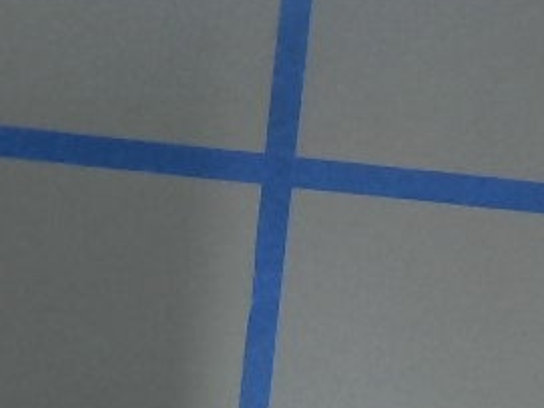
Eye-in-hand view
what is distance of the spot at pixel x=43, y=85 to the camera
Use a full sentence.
In camera coordinates, the spot at pixel x=43, y=85 has a depth of 31.9 cm.
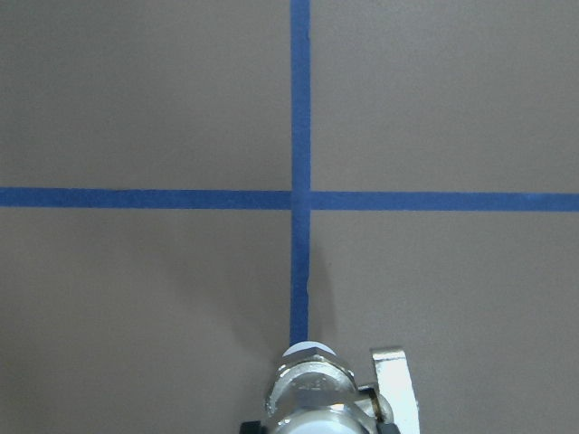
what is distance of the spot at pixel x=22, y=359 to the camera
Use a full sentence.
In camera coordinates, the spot at pixel x=22, y=359 has a depth of 23.1 cm.
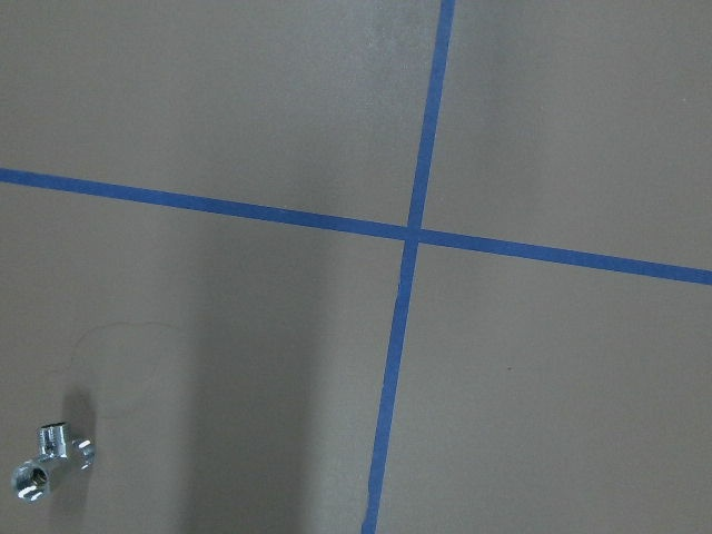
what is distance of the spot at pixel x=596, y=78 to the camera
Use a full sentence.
In camera coordinates, the spot at pixel x=596, y=78 has a depth of 37.8 cm.
